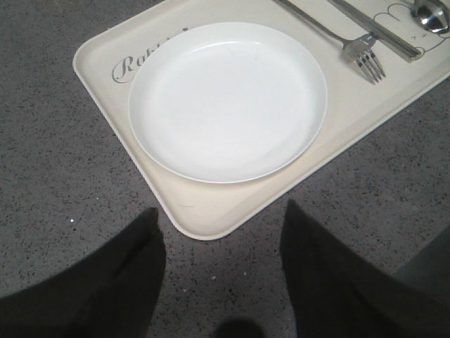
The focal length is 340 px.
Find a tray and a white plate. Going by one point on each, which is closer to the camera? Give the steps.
Tray: pixel (205, 210), depth ≈ 28.8 cm
White plate: pixel (228, 98), depth ≈ 34.1 cm
Comparison: 28.8 < 34.1
Answer: tray
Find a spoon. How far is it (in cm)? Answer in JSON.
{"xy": [432, 14], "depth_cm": 36.6}
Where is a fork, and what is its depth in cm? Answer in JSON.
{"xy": [358, 52], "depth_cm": 33.8}
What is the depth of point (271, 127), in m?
0.32
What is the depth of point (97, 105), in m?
0.34
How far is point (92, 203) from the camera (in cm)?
30.1
